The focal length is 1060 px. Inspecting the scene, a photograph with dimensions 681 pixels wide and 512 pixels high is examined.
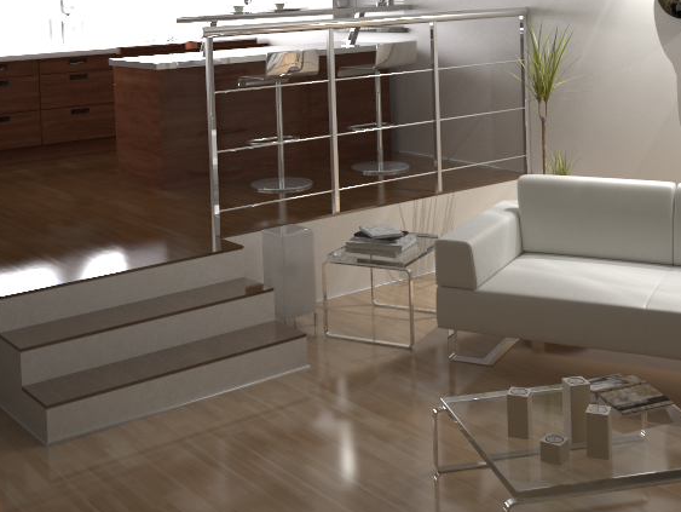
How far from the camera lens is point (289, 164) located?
713cm

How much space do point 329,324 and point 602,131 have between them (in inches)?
80.4

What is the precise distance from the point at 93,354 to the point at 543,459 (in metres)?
2.00

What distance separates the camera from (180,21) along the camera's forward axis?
624 centimetres

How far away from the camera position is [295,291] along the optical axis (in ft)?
17.5

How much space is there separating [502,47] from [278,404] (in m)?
3.16

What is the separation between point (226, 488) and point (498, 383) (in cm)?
136

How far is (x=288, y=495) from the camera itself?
12.4 ft

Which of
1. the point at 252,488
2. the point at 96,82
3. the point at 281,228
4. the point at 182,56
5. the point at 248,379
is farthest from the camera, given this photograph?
the point at 96,82

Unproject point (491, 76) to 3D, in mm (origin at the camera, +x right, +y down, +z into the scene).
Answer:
(985, -1146, 6827)

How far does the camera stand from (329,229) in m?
5.81

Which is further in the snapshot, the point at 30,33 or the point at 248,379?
the point at 30,33

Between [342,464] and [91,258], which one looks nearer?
[342,464]

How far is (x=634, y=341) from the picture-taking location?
4.37 metres

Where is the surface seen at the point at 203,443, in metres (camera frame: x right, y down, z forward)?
(-0.51, 0.68, 4.19)

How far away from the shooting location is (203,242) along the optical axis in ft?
17.3

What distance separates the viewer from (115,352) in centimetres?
460

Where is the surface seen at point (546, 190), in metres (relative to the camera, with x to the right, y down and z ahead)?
(0.97, -0.31, 5.08)

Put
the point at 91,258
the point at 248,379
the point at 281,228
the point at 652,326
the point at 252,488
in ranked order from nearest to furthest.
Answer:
the point at 252,488, the point at 652,326, the point at 248,379, the point at 91,258, the point at 281,228

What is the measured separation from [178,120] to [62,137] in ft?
5.62

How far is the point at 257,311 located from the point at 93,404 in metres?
0.96

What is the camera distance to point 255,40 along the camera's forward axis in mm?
8821
